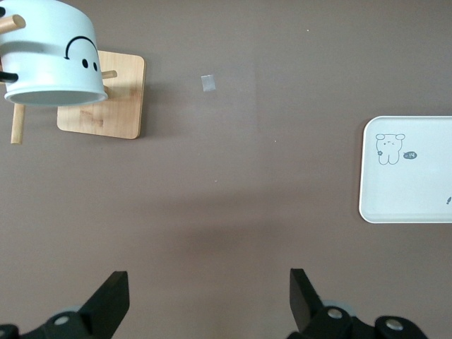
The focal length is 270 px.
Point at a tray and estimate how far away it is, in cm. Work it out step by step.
Location: (407, 150)
Edges: (405, 116), (405, 222)
Size in pixels = 222 - 116 = 106 px
Real size ≈ 21.9 cm
Distance from the camera = focal length * real size / size in pixels = 270 * 21.9 / 106 = 55.8 cm
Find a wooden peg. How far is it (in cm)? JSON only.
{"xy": [19, 109], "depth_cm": 30.9}
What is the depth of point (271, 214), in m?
0.569
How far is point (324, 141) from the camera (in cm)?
55.0
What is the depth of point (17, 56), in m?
0.252
